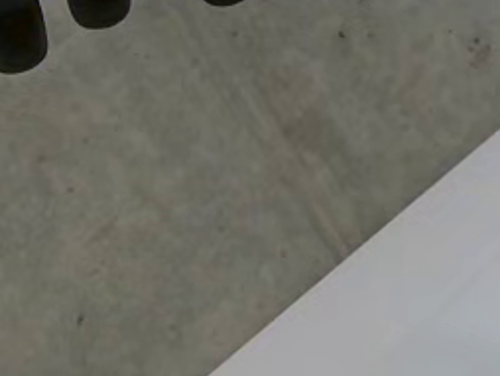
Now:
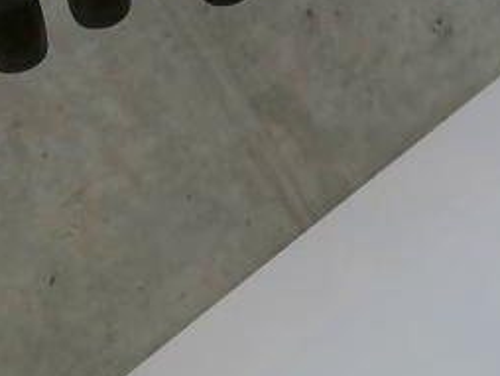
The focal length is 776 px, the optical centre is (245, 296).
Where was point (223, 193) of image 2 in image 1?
[256, 225]
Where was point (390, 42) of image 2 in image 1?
[426, 63]
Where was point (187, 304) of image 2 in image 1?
[221, 341]
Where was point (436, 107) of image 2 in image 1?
[474, 129]
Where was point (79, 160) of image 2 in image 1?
[106, 194]
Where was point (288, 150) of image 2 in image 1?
[322, 178]
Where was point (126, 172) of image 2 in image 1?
[155, 205]
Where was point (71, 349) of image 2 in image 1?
out of view
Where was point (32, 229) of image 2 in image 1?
[58, 267]
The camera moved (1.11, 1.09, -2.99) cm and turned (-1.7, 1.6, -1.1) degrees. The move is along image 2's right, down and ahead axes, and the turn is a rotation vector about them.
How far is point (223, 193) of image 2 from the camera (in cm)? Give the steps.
Same point in image 1: (256, 225)
Lens distortion: small
Without the rotation = (256, 225) rotated by (1.7, -1.6, 1.1) degrees = (236, 202)
Shift in x = 236 − 223 = 13 px
Pixels from centre = 236 − 245 = -9 px
Depth = (focal length × move right − pixels from centre × move ahead) ÷ shift = (776 × 1.11 − (-9) × (-2.99)) ÷ 13 = (861.36 − 26.91) ÷ 13 = 834.45 ÷ 13 = 64.2 cm
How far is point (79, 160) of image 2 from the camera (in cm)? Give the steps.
Same point in image 1: (106, 194)
Lens distortion: small
Without the rotation = (106, 194) rotated by (1.7, -1.6, 1.1) degrees = (85, 167)
Shift in y = 167 − 160 = 7 px, too small to triangulate
Depth ≈ 60.2 cm
